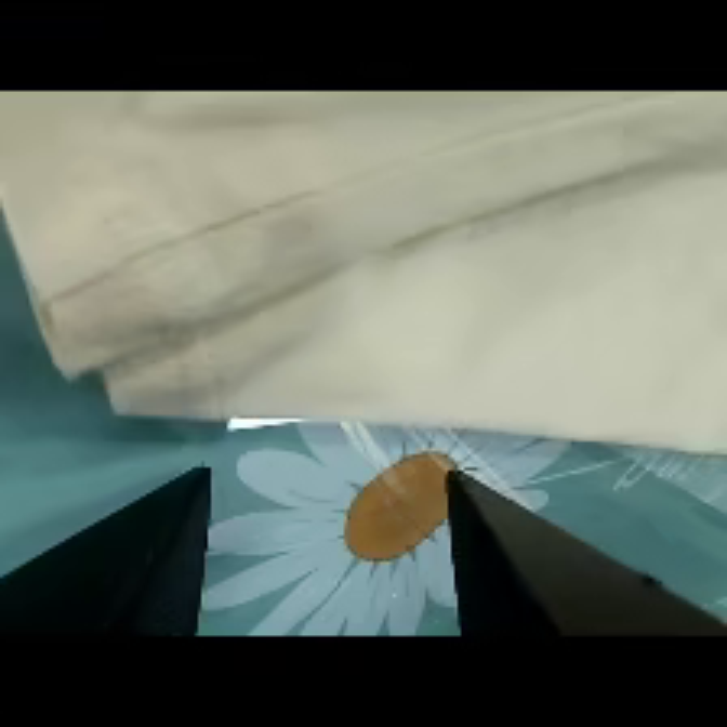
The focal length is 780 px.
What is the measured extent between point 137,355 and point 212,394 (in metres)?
0.019

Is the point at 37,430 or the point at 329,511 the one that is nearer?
the point at 37,430

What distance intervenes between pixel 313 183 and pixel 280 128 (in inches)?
0.52

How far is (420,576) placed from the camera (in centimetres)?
23.4

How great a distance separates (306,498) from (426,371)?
0.043 metres

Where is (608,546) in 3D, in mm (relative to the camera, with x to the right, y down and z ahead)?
(100, 63, 289)

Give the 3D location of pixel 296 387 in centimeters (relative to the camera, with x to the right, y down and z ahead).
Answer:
(-0.9, 0.3, 17.6)

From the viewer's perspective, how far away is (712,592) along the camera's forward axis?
1.191ft

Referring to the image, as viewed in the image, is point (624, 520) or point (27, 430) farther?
point (624, 520)

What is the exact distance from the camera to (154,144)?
0.135 m

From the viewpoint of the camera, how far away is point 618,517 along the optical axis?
281 millimetres

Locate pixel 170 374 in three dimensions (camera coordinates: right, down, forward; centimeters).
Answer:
(-3.4, 0.0, 15.9)

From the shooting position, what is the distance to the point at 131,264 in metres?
0.143

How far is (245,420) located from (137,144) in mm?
65

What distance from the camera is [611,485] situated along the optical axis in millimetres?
267

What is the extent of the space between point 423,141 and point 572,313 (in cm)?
7.5

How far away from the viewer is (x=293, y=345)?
17.1 centimetres

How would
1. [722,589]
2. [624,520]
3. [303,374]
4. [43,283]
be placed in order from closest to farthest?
[43,283], [303,374], [624,520], [722,589]

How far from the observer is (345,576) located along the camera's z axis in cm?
21.7

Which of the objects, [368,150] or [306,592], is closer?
[368,150]

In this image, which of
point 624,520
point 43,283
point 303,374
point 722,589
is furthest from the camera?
point 722,589

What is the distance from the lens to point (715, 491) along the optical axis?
310 mm

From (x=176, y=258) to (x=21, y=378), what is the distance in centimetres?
3.6
